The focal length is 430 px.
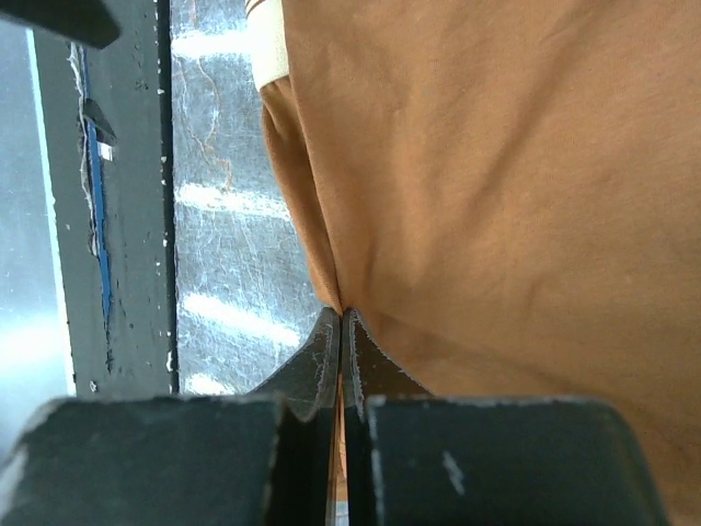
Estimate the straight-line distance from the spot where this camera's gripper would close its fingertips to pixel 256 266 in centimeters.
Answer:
6.4

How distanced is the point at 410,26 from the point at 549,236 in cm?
7.8

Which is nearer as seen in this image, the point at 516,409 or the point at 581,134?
the point at 516,409

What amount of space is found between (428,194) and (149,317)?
0.620 ft

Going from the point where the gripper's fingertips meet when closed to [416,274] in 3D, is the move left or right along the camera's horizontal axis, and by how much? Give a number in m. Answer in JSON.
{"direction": "right", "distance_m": 0.026}

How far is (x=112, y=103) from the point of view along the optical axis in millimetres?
229

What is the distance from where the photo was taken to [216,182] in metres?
0.200

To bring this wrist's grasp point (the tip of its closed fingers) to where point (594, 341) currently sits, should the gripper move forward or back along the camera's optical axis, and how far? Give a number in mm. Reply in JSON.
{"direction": "back", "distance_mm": 22}

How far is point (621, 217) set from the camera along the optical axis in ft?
0.386

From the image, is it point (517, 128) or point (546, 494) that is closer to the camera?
point (546, 494)

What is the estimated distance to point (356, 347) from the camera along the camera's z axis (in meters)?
0.107

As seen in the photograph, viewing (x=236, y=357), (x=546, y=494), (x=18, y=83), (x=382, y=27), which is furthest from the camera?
(x=18, y=83)

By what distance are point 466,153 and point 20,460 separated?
0.129 meters

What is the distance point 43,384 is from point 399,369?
38.1 cm

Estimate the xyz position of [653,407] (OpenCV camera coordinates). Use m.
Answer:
(0.087, 0.041, 0.121)

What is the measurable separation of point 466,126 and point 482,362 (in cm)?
7.9

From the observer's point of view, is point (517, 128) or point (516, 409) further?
point (517, 128)

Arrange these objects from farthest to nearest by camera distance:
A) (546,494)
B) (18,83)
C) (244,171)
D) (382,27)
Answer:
1. (18,83)
2. (244,171)
3. (382,27)
4. (546,494)

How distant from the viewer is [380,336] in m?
0.161

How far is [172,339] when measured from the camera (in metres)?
0.243

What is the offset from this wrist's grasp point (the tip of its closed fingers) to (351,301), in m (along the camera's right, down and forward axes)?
(0.003, -0.007, 0.006)

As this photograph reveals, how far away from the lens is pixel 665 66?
106 mm

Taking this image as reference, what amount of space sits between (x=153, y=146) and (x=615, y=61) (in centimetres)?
20.1

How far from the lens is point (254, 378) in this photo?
0.695 ft

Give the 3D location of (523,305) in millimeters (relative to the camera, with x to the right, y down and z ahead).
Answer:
(56, 13, 137)

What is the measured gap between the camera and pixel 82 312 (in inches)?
11.34

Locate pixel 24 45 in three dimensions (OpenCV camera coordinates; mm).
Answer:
(-201, -135, 263)
